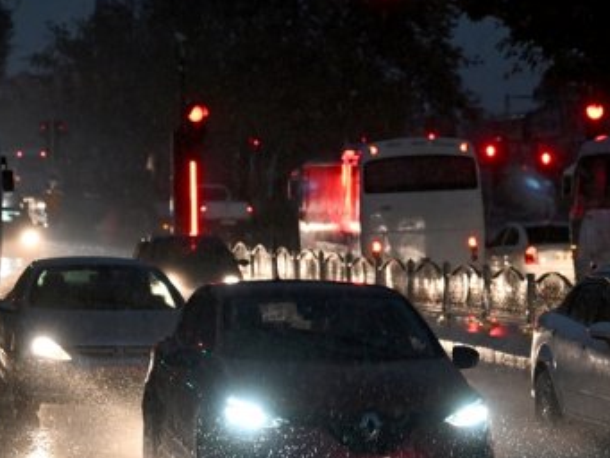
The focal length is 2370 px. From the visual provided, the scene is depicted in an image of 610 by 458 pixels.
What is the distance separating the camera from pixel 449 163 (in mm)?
51860

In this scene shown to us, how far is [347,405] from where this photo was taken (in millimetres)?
13008

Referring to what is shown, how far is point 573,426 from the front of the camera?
1964 centimetres

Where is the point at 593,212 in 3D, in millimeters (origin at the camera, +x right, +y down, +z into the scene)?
(4867, -289, 39930)

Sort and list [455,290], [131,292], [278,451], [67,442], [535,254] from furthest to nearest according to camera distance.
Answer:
[535,254]
[455,290]
[131,292]
[67,442]
[278,451]

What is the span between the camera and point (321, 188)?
58890 mm

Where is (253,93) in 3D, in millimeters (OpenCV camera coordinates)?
(-1747, -4555, 80134)

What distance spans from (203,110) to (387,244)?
5.02 meters

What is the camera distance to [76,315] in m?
20.8

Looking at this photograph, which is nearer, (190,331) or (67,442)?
(190,331)

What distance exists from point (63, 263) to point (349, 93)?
187ft

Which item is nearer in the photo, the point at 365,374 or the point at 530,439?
the point at 365,374

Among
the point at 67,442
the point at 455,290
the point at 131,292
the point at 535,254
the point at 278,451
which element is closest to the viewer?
the point at 278,451

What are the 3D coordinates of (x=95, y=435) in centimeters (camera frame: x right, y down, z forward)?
(-171, 169, 1947)

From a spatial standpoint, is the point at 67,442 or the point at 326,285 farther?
the point at 67,442

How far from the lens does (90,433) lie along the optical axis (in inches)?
773

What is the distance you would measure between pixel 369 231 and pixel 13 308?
30885mm

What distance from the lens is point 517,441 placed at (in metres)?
18.7

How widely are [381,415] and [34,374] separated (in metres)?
7.85

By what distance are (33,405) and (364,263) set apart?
90.7ft

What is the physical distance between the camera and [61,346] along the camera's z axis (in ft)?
66.7

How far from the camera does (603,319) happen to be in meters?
18.6

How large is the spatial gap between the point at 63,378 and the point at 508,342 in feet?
42.4
